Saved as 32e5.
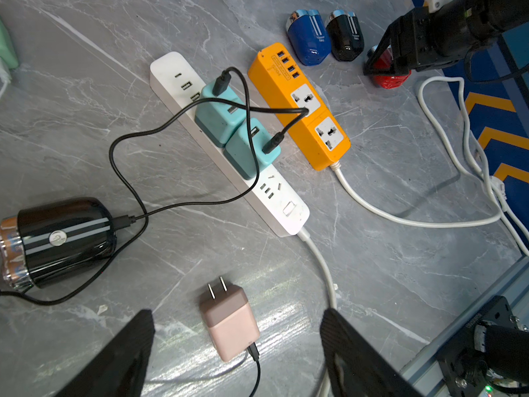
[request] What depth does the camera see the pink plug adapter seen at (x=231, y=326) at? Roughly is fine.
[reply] 0.19 meters.
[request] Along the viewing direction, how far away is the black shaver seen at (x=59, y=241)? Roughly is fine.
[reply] 0.14 meters.
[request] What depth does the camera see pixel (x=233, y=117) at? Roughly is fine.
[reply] 0.19 meters.
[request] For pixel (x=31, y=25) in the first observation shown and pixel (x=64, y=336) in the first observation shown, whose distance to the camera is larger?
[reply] Pixel (x=31, y=25) in the first observation shown.
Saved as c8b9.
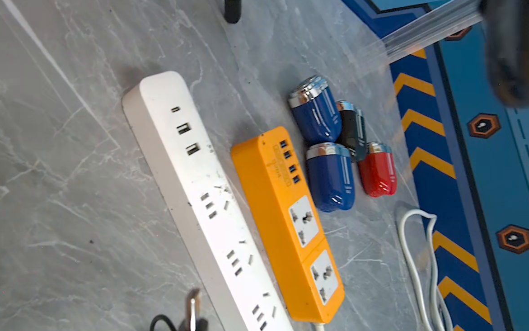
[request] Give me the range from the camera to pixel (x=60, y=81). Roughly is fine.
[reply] 0.16 meters.
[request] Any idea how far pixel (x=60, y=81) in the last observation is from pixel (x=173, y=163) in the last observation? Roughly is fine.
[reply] 0.08 meters.
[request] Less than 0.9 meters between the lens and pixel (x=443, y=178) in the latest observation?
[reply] Yes.
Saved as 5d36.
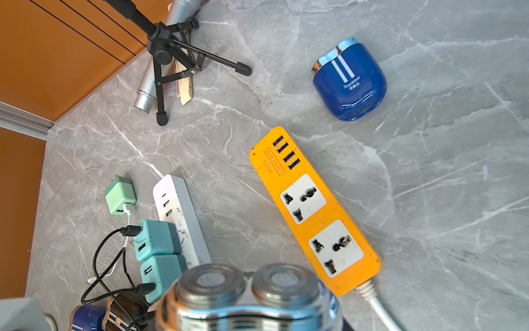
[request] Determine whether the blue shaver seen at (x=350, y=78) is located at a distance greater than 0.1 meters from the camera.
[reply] Yes.
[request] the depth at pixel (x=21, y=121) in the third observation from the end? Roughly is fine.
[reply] 0.17 meters.
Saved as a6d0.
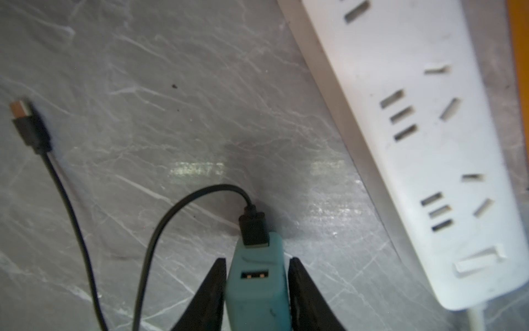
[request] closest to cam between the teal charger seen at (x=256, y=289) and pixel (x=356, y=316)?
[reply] The teal charger seen at (x=256, y=289).
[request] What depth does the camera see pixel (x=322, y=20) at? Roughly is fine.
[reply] 0.06 meters.
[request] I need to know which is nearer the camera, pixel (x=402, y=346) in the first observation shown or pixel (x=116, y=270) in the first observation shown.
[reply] Pixel (x=116, y=270) in the first observation shown.
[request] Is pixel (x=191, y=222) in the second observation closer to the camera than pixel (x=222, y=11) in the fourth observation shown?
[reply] No.
